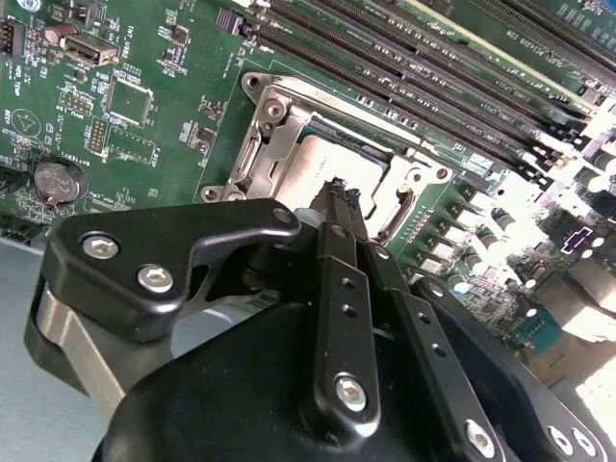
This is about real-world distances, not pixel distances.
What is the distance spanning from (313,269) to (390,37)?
9.8 cm

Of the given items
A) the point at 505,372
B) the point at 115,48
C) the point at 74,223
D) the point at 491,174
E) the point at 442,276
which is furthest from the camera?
the point at 442,276

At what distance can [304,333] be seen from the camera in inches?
3.20

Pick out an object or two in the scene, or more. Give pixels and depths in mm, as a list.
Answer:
- cpu [331, 154]: 164 mm
- cover [288, 141]: 162 mm

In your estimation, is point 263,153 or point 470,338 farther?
point 263,153

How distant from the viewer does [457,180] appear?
179 mm

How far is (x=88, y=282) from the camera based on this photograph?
0.213 ft

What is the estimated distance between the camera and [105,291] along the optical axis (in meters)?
0.065

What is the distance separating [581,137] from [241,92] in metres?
0.141

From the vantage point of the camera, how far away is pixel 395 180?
0.559ft

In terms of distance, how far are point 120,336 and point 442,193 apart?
0.509 feet

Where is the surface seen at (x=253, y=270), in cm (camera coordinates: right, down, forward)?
(-1.5, 1.2, 11.0)

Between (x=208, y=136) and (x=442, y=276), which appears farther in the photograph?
(x=442, y=276)

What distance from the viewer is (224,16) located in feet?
0.423

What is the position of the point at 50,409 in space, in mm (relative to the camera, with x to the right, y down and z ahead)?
(-95, 67, 139)

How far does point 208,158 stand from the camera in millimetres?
174

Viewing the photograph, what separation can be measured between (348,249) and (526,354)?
178 millimetres

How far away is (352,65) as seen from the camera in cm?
15.1
